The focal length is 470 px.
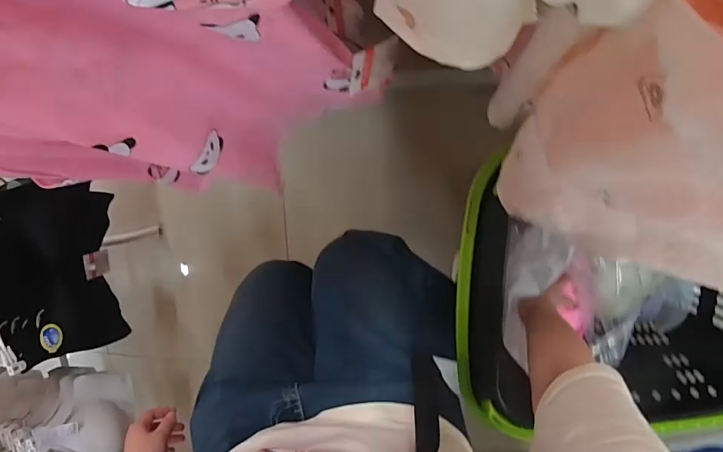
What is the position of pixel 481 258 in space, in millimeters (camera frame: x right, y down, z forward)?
(141, 36, 532)

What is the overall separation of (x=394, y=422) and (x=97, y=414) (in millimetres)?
593

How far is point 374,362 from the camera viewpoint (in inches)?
19.30

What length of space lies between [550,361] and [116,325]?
0.730 metres

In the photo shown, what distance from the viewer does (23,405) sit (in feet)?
2.229

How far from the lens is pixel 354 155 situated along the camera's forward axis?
3.098 ft

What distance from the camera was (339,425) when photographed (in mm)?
413

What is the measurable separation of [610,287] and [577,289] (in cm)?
8.6

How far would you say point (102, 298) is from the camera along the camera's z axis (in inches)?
29.43

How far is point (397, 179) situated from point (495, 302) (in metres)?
0.474

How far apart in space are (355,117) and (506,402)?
23.87 inches

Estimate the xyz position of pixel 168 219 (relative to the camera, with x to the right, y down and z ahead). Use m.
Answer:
(-0.488, -0.025, 1.105)

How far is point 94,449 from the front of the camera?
2.159 feet

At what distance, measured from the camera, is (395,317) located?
54.3cm

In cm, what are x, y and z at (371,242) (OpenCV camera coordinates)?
(1.4, 2.3, 64.1)

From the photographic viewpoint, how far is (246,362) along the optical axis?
1.723 ft

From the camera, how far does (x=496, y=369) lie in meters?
0.519
